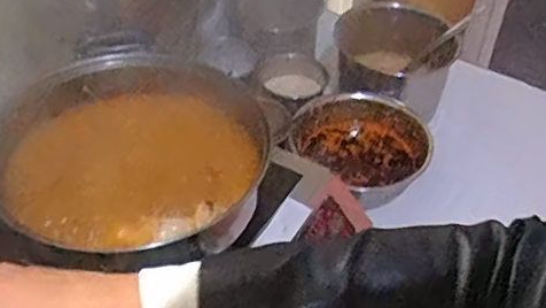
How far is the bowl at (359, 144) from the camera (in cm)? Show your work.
Edges: (310, 101), (414, 181)
Real size ≈ 17.9 cm
Size in pixels = √((414 − 310)² + (181 − 101)²) = 131 px
Focal length ≈ 660 px
Depth = focal length × real size ÷ size in pixels = 660 × 17.9 ÷ 131 = 90.2 cm
